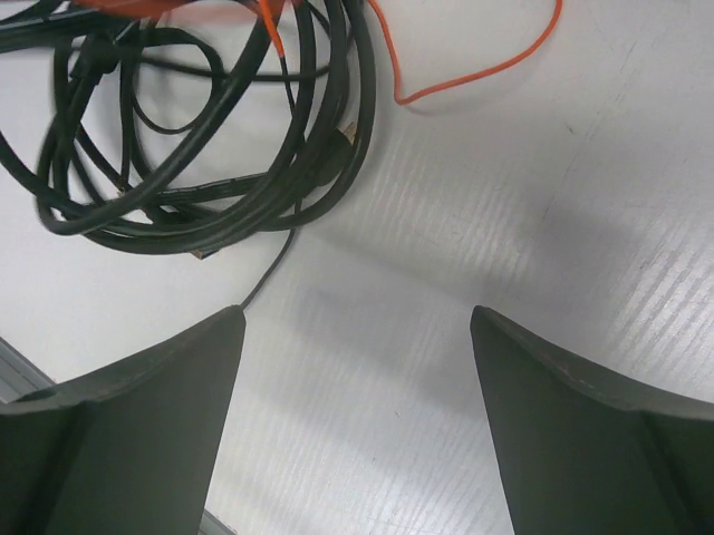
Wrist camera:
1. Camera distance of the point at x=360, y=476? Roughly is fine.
About 18 centimetres.
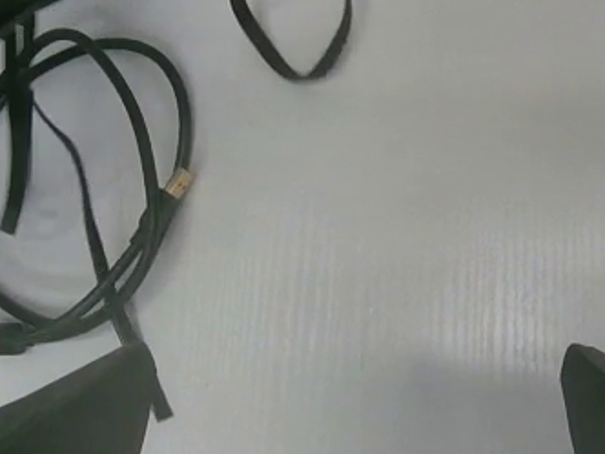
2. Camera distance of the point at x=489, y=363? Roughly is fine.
About 26 centimetres.
